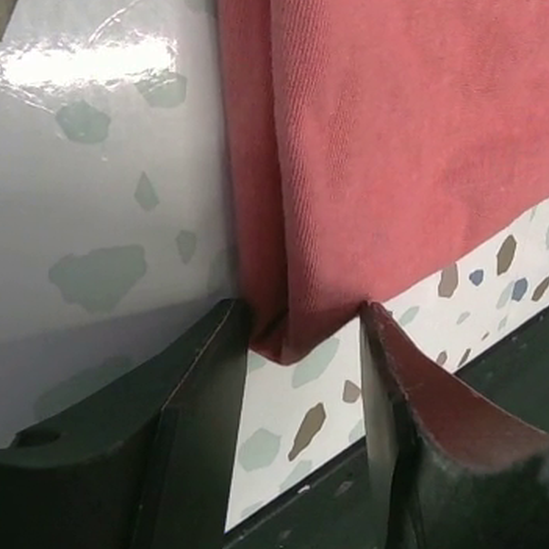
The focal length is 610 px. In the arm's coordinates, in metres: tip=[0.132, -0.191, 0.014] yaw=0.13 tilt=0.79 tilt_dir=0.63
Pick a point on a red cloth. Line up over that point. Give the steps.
Red cloth: at (460, 10)
Where the gripper would land: (300, 310)
Offset right in the image: about 0.053 m
Offset up in the image: about 0.065 m
Image right, in the arm's axes = (cos(yaw), sin(yaw)) = (cos(0.13), sin(0.13)) = (0.992, 0.130)
Image up, in the arm's axes = (-sin(yaw), cos(yaw)) = (-0.130, 0.992)
Move = offset right * image right + offset up * image up = 0.053 * (0.992, 0.130) + 0.065 * (-0.130, 0.992) = (0.044, 0.071) m
New position = tip + move = (0.132, -0.191) + (0.044, 0.071) = (0.176, -0.120) m
Distance to move = sqrt(0.044^2 + 0.071^2) = 0.084 m
Lined up to begin with (within 0.02 m)? 0.084 >= 0.02, so no
